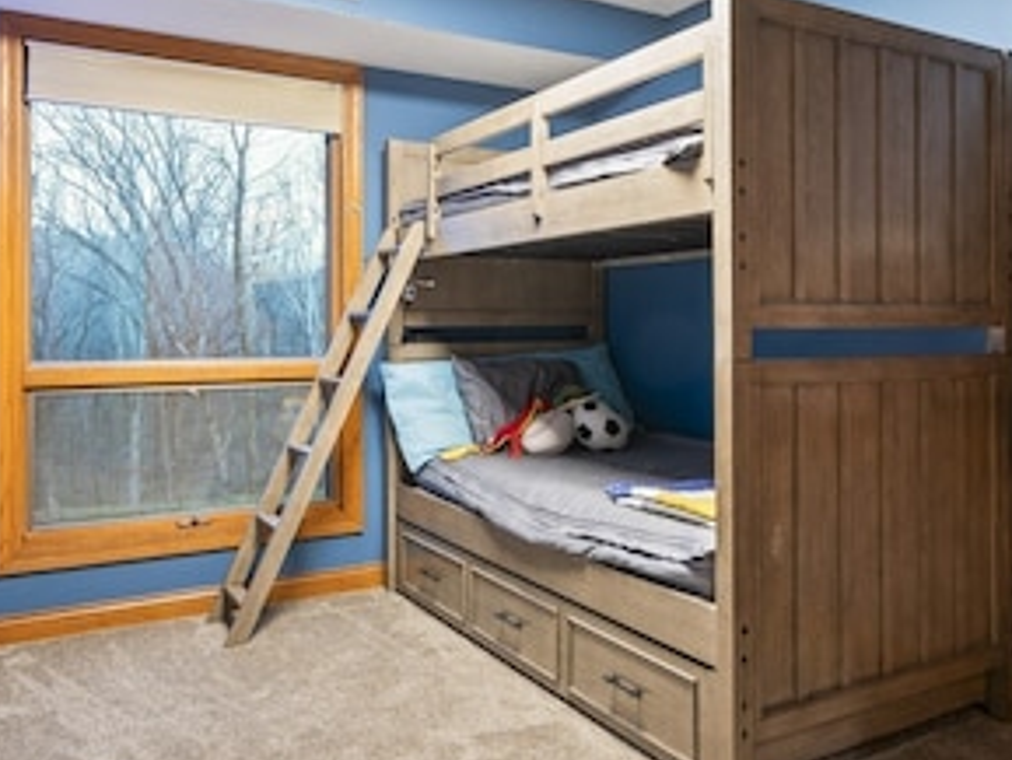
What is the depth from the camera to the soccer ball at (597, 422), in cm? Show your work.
Edges: (571, 422), (631, 422)
Real size across the line of sight ~ 23.8 cm
Size in the image = 631 - 571 = 60 px
Focal length ~ 930 px
Depth = focal length * real size / size in the image = 930 * 23.8 / 60 = 368.9 cm
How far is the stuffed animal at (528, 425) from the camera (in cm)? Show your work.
Edges: (484, 444), (573, 439)
Real size across the line of sight ~ 34.2 cm
Size in the image = sqrt((573 - 484)**2 + (444 - 439)**2) = 89 px
Depth = focal length * real size / size in the image = 930 * 34.2 / 89 = 357.4 cm
